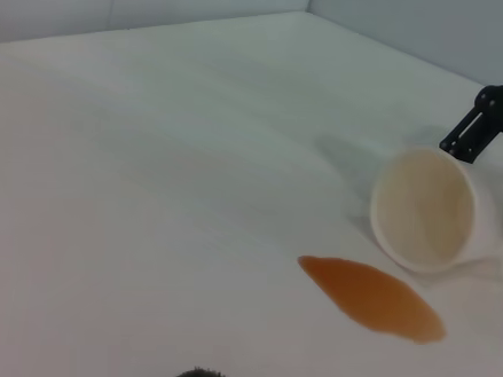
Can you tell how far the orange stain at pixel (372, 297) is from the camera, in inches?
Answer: 14.7 in or so.
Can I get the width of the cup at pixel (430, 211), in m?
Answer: Close to 0.076 m.
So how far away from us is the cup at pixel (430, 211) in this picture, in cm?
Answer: Maybe 43.3 cm.
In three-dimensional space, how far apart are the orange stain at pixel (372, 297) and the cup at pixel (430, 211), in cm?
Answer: Estimated: 8.3 cm.
